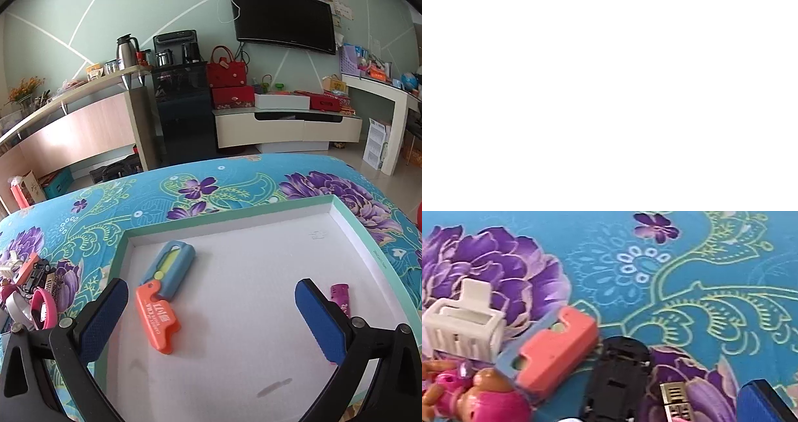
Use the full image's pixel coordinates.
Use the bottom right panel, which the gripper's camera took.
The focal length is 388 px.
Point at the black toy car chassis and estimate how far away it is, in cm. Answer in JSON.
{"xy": [615, 383], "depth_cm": 21.7}
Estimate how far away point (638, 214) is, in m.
0.376
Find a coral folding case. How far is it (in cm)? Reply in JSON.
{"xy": [556, 354], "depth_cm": 23.5}
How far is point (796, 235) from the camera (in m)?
0.355
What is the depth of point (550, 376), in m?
0.227
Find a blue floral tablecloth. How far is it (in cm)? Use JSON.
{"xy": [691, 263], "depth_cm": 32.3}
